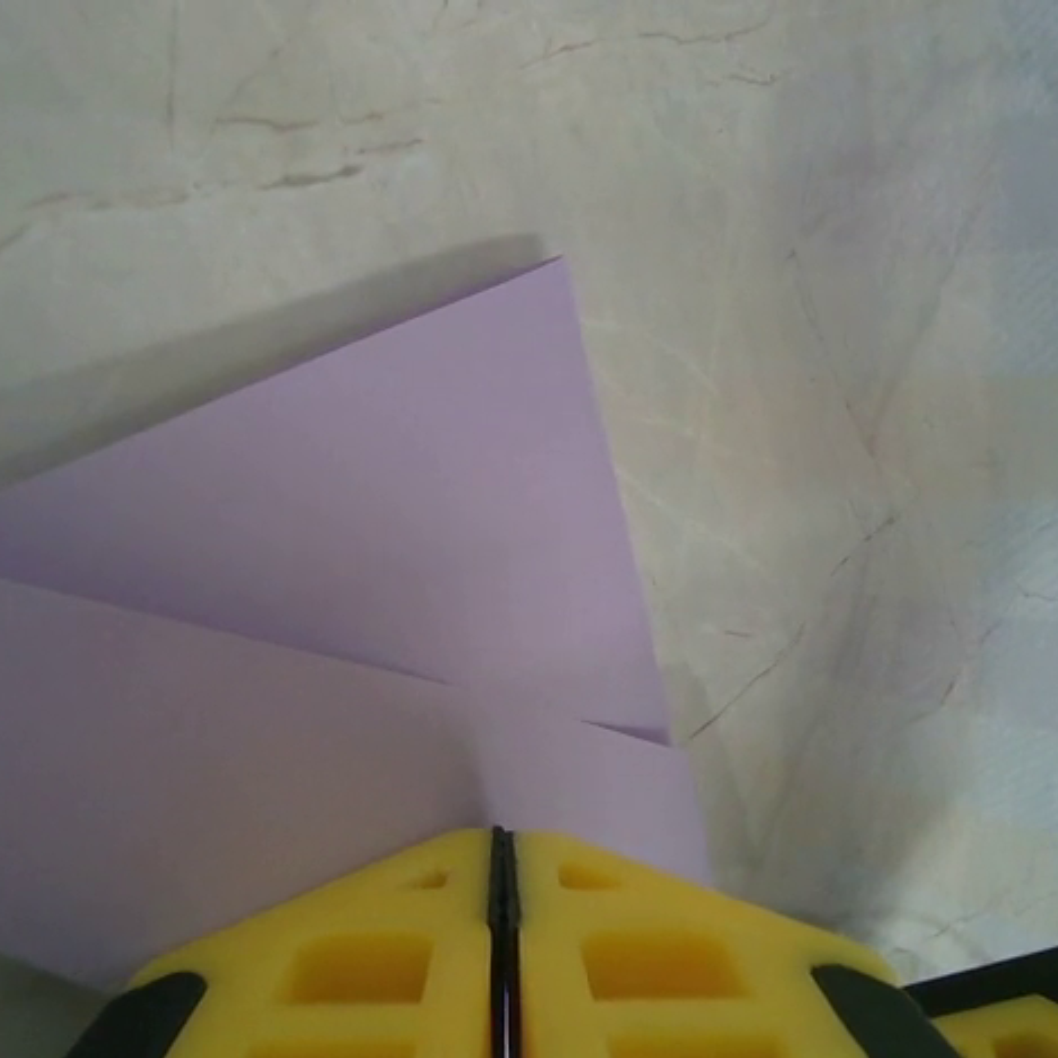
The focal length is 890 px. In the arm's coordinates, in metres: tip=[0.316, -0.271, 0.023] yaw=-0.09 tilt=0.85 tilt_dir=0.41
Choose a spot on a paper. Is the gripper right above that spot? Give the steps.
Paper: at (284, 588)
Spot straight below the gripper: (475, 865)
Error right in the picture ≈ -0.023 m
Error up in the picture ≈ 0.032 m
Picture right, in the arm's axes = (cos(yaw), sin(yaw)) = (cos(-0.09), sin(-0.09)) = (0.996, -0.090)
Picture up, in the arm's axes = (-sin(yaw), cos(yaw)) = (0.090, 0.996)
Move = error right · picture right + error up · picture up = -0.023 · (0.996, -0.090) + 0.032 · (0.090, 0.996) = (-0.020, 0.034) m
Goal = tip + move = (0.316, -0.271) + (-0.020, 0.034) = (0.296, -0.237) m
Length of the move = √((-0.020)² + 0.034²) = 0.039 m
Lined up (within 0.02 m)? 0.039 ≥ 0.02, so no
